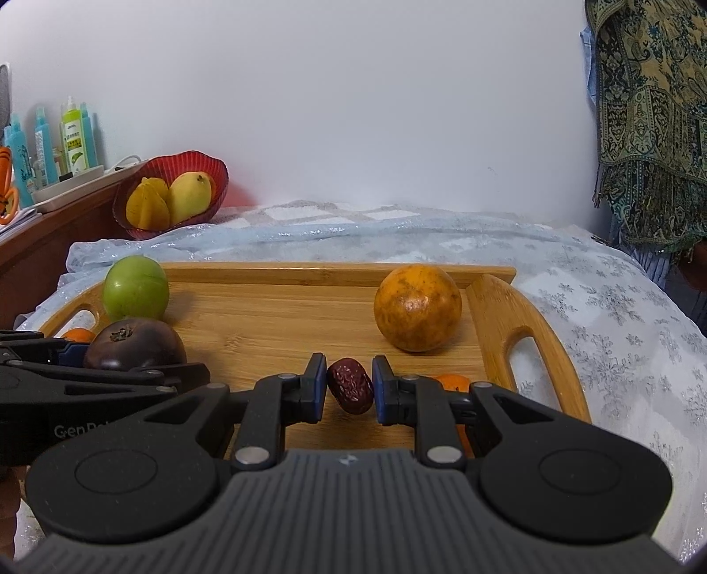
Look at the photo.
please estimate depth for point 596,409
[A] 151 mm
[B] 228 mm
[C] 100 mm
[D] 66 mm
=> [A] 151 mm
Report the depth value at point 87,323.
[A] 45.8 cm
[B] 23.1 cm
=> [B] 23.1 cm
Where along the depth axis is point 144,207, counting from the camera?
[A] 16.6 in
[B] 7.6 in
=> [A] 16.6 in
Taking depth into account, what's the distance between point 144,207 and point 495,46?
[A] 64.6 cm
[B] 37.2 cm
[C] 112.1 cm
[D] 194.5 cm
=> [A] 64.6 cm
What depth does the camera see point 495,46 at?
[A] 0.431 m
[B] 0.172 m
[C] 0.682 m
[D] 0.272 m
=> [A] 0.431 m
